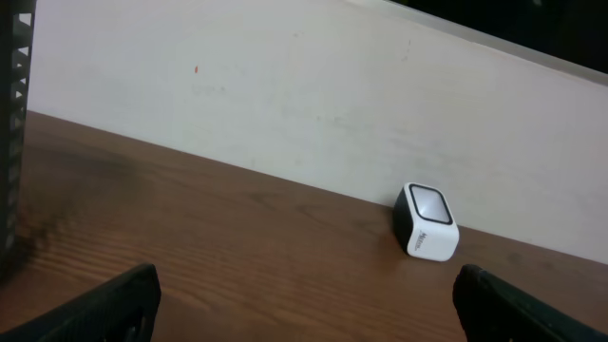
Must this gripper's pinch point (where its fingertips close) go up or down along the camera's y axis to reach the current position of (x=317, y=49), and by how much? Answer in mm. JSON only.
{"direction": "up", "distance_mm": 243}

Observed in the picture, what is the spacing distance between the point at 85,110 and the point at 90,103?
0.064ft

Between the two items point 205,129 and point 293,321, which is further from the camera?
point 205,129

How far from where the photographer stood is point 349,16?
1.668 feet

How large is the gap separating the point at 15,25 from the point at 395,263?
1.638ft

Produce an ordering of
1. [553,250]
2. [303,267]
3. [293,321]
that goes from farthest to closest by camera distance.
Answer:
1. [553,250]
2. [303,267]
3. [293,321]

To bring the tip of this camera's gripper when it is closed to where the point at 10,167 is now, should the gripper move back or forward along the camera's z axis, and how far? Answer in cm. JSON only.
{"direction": "forward", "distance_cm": 14.0}

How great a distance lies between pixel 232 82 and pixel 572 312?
0.697m

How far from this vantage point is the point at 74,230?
0.360 meters

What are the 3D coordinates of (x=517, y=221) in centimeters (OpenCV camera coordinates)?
(46.3, 11.1, 67.2)

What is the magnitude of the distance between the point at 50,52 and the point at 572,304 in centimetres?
101.2

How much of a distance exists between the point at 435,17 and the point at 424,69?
85 millimetres

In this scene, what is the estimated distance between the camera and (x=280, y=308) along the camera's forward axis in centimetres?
34.9

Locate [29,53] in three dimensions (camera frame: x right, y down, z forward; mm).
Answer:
(-200, -85, 221)

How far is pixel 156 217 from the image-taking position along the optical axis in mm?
423

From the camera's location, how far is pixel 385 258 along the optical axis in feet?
1.608

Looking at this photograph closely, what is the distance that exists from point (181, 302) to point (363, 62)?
45.4 cm

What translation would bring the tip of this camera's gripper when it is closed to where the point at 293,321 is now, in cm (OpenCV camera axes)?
(-1.4, 13.1, 24.1)

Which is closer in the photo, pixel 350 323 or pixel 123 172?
pixel 350 323

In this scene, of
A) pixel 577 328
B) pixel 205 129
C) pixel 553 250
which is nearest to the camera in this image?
pixel 577 328

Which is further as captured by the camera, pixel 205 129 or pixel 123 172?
pixel 205 129

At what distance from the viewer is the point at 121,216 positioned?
0.403 metres

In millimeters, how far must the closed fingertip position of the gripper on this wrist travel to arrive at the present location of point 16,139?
266

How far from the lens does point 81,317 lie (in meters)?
0.064

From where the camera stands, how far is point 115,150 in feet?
1.787

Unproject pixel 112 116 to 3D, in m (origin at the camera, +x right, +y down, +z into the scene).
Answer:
(-0.370, -0.105, 0.583)

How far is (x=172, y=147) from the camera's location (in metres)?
0.607
